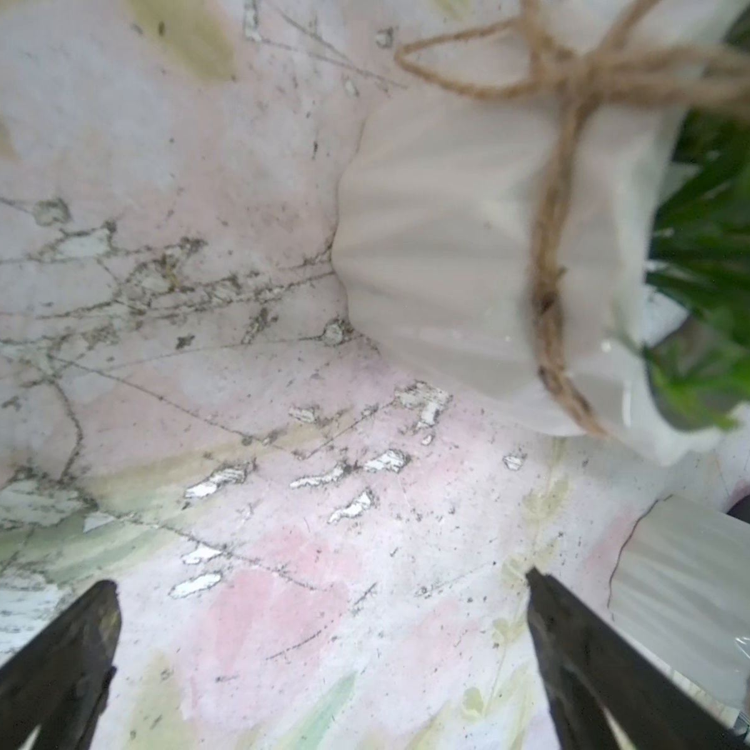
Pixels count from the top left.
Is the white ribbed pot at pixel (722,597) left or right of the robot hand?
Right.
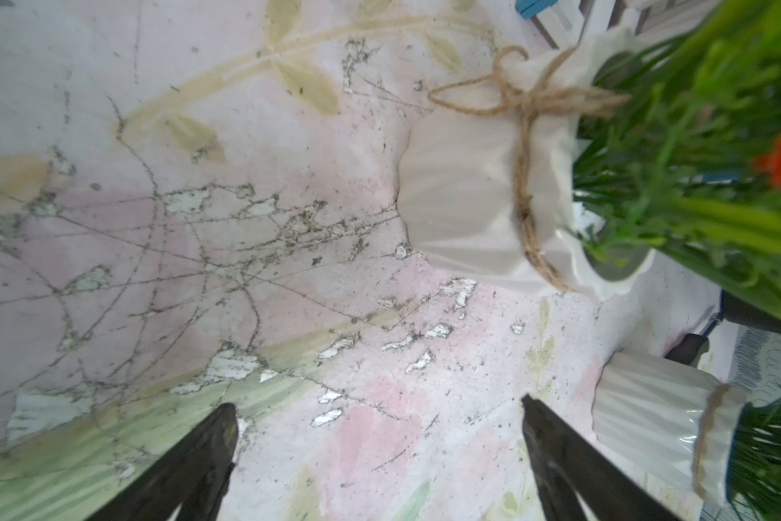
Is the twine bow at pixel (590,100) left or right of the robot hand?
Right.
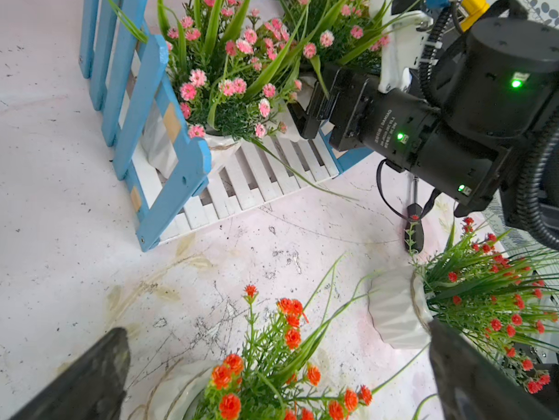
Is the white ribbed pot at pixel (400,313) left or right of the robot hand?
Right.
